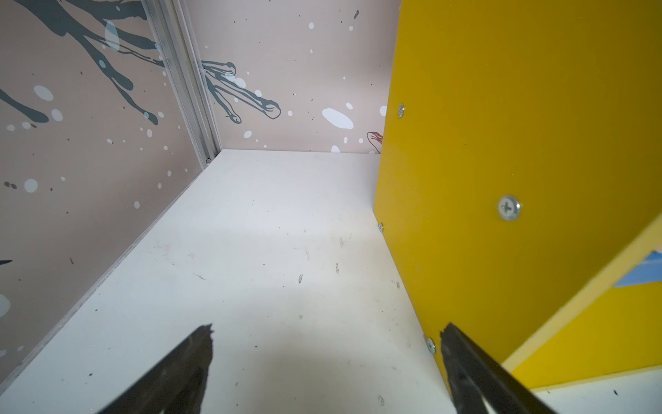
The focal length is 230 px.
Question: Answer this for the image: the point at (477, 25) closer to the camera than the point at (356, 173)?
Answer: yes

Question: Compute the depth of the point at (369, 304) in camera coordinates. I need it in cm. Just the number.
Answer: 21.6

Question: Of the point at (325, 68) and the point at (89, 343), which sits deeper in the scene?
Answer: point at (325, 68)

